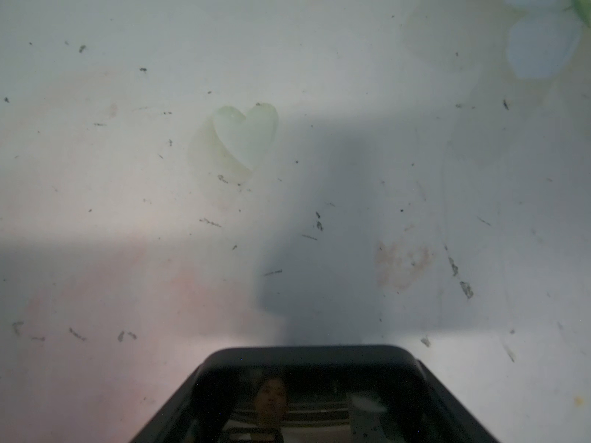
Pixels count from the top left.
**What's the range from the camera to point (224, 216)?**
approx. 13.0 centimeters

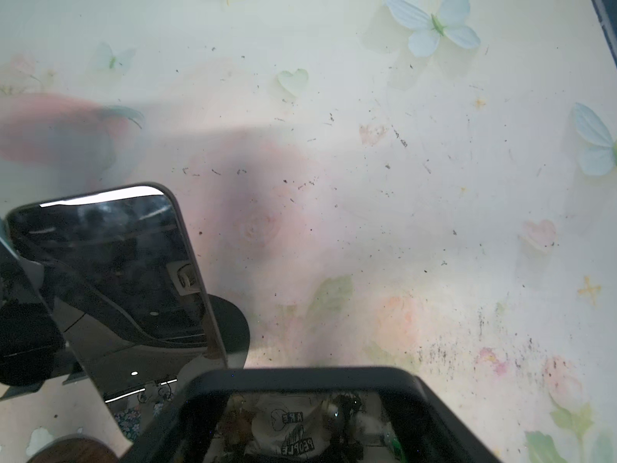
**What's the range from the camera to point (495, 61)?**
approx. 32.2 centimeters

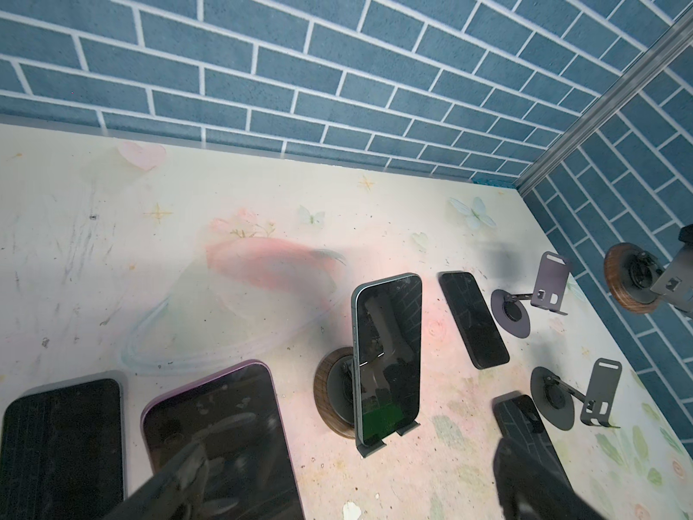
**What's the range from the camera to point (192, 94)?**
approx. 42.1 centimeters

